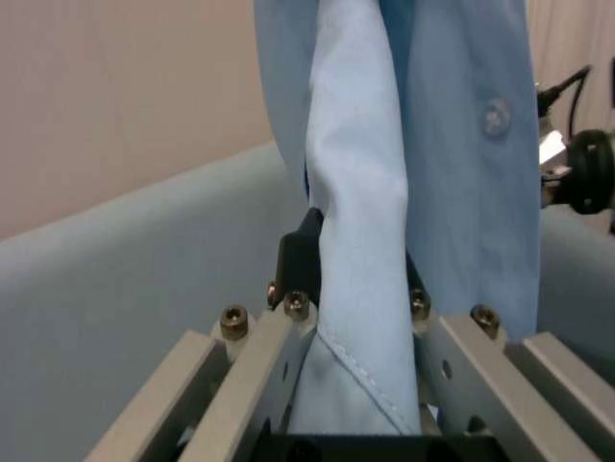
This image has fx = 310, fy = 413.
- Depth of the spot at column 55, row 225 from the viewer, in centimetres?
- 49.8cm
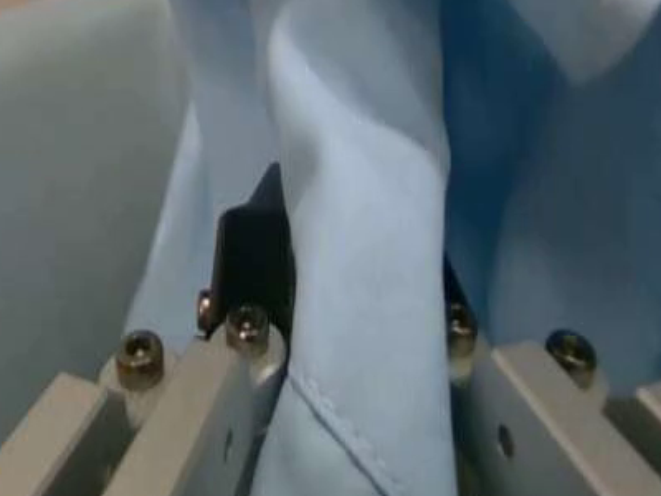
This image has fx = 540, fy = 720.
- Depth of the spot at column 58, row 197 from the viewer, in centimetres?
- 61.7cm
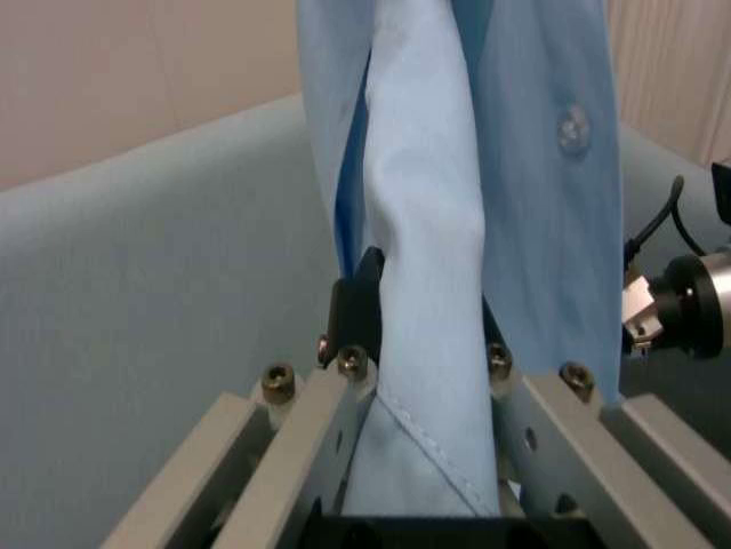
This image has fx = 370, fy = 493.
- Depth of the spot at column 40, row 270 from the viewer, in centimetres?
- 45.9cm
